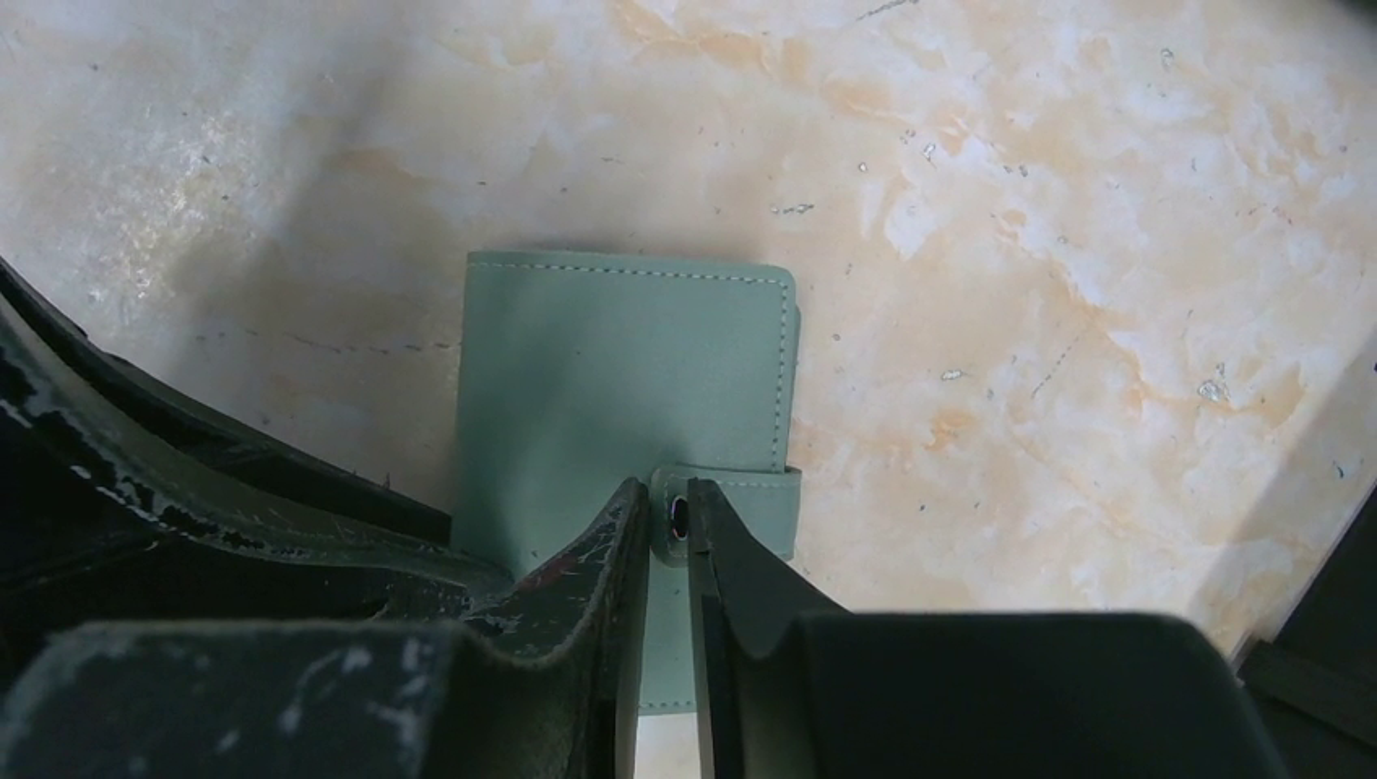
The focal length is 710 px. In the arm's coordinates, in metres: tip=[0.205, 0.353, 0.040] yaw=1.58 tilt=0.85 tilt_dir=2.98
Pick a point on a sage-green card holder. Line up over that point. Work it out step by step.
Sage-green card holder: pixel (629, 357)
Going straight down, the gripper lands at: (651, 473)
Gap right in the picture: about -0.009 m
Gap up in the picture: about 0.028 m
Picture right, in the arm's axes = (cos(yaw), sin(yaw)) = (cos(1.58), sin(1.58)) = (-0.009, 1.000)
Picture up, in the arm's axes = (-sin(yaw), cos(yaw)) = (-1.000, -0.009)
Move = gap right * picture right + gap up * picture up = -0.009 * (-0.009, 1.000) + 0.028 * (-1.000, -0.009) = (-0.028, -0.009) m
Goal = tip + move = (0.205, 0.353) + (-0.028, -0.009) = (0.177, 0.344) m
Length of the move = sqrt((-0.028)^2 + (-0.009)^2) = 0.029 m
Lined up before moving (within 0.02 m)? 0.029 >= 0.02, so no
